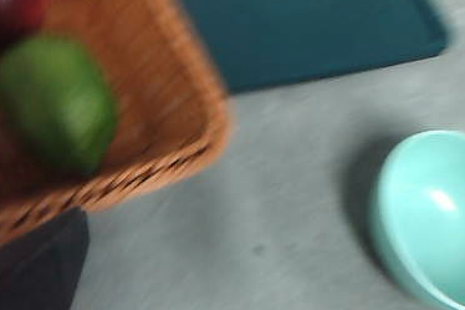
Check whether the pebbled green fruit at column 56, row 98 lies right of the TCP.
No
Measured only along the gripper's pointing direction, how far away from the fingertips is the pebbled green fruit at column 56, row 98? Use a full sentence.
The gripper's remaining advance to be level with the pebbled green fruit at column 56, row 98 is 6.6 inches.
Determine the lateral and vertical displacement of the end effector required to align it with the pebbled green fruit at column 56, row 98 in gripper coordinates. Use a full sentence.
The alignment correction needed for the pebbled green fruit at column 56, row 98 in the gripper frame is 5.0 inches left and 1.5 inches down.
